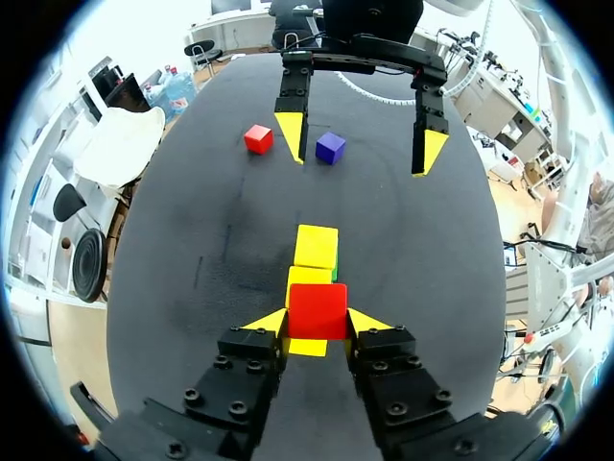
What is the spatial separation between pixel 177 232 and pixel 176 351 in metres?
0.161

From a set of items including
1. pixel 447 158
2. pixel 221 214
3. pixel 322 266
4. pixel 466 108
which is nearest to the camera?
pixel 322 266

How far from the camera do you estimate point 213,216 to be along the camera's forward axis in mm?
243

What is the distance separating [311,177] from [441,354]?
31.1cm

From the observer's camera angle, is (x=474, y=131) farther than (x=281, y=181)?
Yes

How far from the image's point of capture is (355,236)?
0.248 metres

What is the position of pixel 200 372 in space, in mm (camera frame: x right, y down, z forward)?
(-143, 170, 177)

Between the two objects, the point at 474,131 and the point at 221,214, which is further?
the point at 474,131

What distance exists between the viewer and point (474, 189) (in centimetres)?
29.8

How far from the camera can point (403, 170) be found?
0.291 meters

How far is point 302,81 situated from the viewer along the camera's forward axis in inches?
4.71

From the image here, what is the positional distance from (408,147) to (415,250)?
19.0cm

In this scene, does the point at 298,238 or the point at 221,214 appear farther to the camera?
the point at 221,214

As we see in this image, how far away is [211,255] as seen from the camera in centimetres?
22.6

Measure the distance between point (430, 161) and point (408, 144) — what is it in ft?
0.777

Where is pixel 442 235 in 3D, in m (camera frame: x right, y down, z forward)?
(0.188, 0.001, 0.259)

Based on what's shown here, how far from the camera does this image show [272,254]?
0.767 feet

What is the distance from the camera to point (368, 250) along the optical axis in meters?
0.244

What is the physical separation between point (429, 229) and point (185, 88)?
205.4cm

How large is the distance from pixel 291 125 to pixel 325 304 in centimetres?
12.0

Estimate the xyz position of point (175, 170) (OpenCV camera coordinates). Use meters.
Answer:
(-0.235, -0.107, 0.263)

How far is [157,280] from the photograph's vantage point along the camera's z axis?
20.7 centimetres

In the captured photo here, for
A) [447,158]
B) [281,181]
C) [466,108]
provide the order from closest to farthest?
[281,181]
[447,158]
[466,108]
